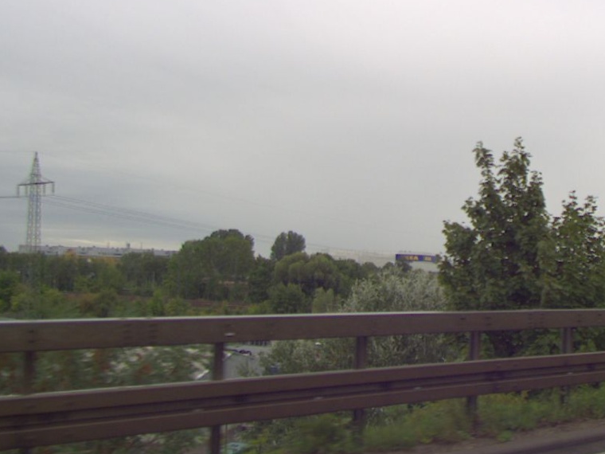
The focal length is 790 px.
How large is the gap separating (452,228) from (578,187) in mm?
2807

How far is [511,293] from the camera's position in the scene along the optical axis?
1476 cm

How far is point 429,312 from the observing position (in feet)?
22.4

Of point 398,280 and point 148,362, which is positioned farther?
point 398,280

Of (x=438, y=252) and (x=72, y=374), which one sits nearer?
(x=72, y=374)

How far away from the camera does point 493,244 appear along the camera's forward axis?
14786mm

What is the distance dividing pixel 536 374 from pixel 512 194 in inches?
323

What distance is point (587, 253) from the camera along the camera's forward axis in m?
14.6

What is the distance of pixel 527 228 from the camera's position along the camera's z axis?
14287mm

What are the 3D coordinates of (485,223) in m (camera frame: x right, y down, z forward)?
(3.50, -0.08, 14.71)

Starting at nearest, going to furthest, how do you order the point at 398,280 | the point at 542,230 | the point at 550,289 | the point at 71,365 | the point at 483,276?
the point at 71,365, the point at 550,289, the point at 542,230, the point at 483,276, the point at 398,280

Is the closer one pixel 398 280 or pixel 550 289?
pixel 550 289

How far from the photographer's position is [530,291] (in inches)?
568

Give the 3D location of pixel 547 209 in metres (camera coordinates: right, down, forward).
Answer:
(4.97, -0.34, 15.51)

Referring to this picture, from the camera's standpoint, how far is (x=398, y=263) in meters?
46.3

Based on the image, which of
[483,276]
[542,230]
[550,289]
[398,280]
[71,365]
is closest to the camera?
[71,365]

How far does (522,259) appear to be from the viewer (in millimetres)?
14317

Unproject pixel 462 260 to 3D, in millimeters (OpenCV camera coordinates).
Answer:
(3360, 661, 16157)

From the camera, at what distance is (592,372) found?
25.1 ft

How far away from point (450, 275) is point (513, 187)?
2044 millimetres

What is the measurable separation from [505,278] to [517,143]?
260 cm

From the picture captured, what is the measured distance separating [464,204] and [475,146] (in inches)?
44.6

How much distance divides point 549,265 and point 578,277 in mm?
1241
